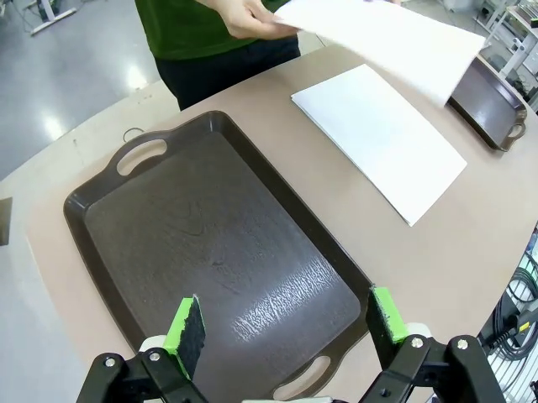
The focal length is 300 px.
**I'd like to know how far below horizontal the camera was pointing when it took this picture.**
about 65 deg

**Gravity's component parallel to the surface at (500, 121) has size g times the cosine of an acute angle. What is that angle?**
about 90 deg

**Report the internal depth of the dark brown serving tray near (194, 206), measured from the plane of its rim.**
about 20 mm

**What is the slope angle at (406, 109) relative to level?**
about 0 deg

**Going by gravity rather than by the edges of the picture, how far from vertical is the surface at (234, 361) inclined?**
about 90 deg

